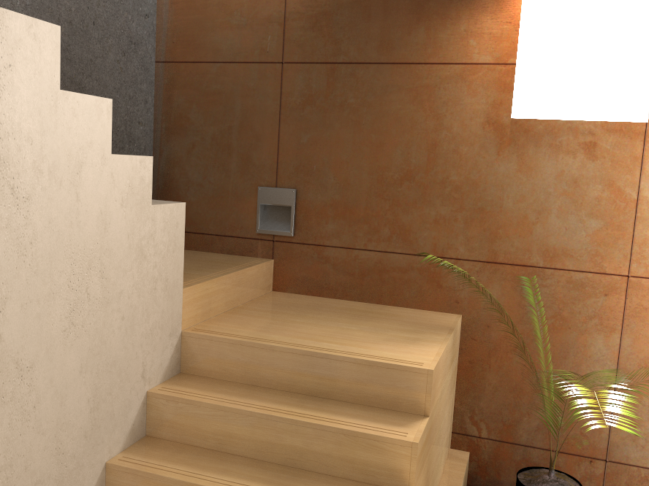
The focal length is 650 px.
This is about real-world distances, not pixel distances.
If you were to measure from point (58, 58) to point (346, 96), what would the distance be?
1.79 m

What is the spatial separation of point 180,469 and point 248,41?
230cm

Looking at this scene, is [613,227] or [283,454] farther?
[613,227]

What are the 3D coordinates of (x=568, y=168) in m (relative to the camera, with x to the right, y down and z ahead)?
(1.16, -0.35, 3.12)

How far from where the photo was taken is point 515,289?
128 inches

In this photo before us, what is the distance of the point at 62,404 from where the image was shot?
6.63 feet

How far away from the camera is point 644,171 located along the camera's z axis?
9.89 feet

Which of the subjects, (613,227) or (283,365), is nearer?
(283,365)

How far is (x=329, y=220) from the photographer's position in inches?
138

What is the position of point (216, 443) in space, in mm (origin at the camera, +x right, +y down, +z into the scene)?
(-403, 749, 2411)

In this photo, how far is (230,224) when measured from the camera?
3.69 meters

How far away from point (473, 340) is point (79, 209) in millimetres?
2108

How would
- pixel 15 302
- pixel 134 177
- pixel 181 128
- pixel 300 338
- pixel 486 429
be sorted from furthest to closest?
pixel 181 128 > pixel 486 429 > pixel 300 338 > pixel 134 177 > pixel 15 302

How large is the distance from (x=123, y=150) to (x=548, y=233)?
226 centimetres

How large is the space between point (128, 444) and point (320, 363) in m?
0.78

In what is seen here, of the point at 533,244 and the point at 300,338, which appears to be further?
the point at 533,244

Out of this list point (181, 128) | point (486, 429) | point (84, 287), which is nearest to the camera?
point (84, 287)

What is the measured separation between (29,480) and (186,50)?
99.0 inches

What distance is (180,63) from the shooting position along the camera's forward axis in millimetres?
3683

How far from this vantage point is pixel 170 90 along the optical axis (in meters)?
3.72

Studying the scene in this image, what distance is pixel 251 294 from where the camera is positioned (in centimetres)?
336

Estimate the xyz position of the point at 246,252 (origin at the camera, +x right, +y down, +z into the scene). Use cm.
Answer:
(-44, 6, 367)

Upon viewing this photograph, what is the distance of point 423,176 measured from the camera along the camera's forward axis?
333cm
